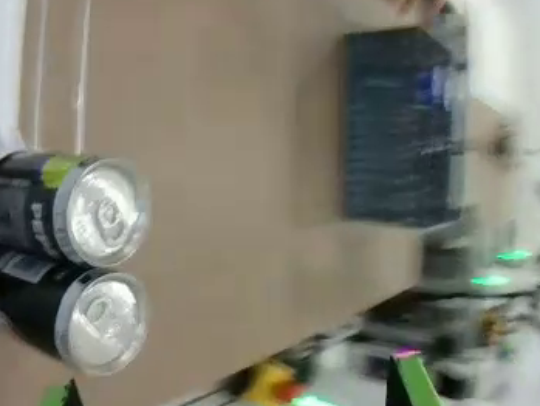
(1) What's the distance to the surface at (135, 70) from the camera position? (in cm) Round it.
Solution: 47 centimetres.
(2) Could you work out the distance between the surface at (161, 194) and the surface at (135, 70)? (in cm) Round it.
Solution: 12 centimetres.
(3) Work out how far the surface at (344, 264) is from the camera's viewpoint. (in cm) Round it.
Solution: 85 centimetres.
